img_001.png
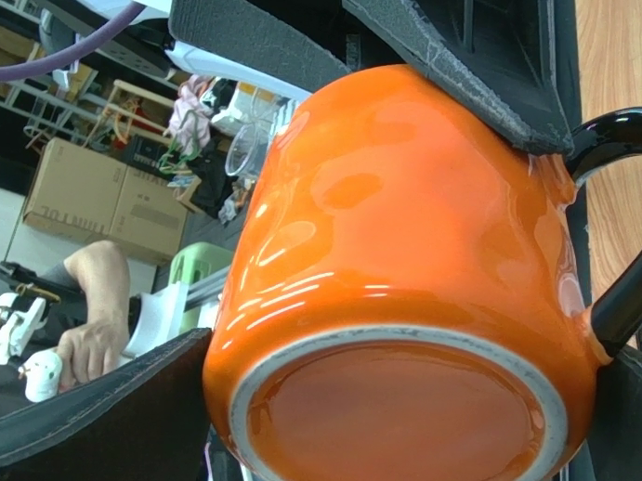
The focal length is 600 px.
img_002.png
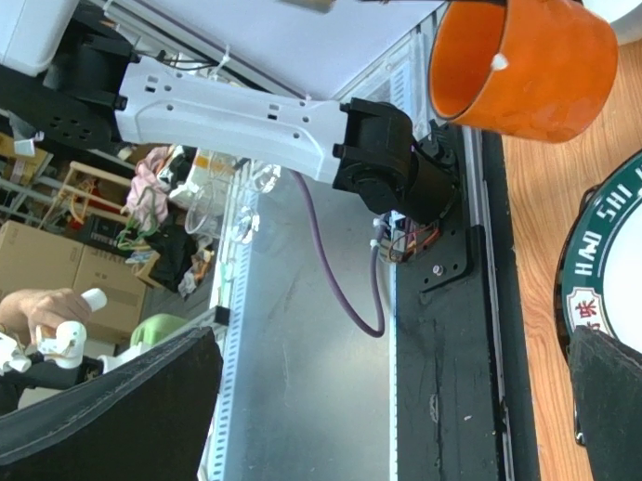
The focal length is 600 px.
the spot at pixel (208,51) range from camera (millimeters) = 908
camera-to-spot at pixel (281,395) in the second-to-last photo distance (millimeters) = 113
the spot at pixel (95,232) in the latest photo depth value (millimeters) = 4226
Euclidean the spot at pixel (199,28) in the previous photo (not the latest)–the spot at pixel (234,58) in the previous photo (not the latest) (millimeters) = 13
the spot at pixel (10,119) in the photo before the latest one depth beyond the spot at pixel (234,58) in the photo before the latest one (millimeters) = 4006
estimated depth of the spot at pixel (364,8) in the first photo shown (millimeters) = 156
